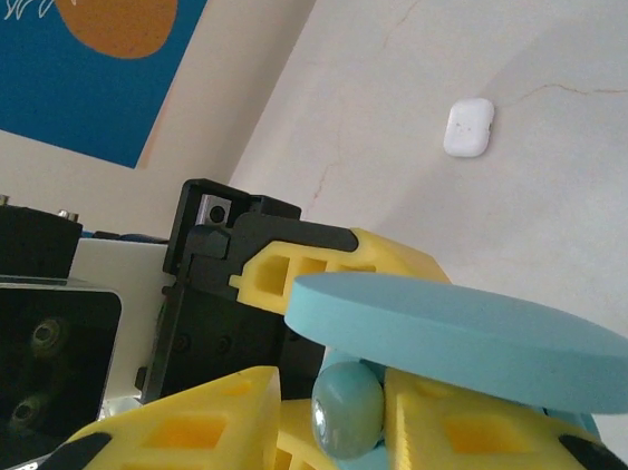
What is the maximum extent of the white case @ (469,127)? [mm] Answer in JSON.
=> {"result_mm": 60}
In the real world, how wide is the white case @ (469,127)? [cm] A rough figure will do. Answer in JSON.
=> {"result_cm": 4}
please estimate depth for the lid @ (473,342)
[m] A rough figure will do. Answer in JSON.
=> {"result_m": 0.06}
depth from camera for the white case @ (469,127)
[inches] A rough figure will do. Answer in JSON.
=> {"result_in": 17}
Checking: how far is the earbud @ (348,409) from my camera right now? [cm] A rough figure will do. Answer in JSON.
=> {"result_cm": 8}
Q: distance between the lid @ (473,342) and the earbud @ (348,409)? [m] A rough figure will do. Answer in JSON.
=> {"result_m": 0.04}
